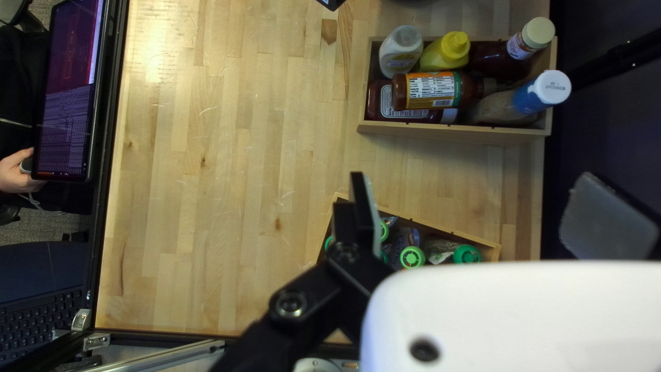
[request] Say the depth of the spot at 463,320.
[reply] 7.6 cm
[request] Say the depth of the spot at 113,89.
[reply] 64.5 cm
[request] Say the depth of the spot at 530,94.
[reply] 44.6 cm
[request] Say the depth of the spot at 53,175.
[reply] 67.5 cm
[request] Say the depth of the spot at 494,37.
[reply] 65.2 cm
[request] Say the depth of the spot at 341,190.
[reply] 63.9 cm
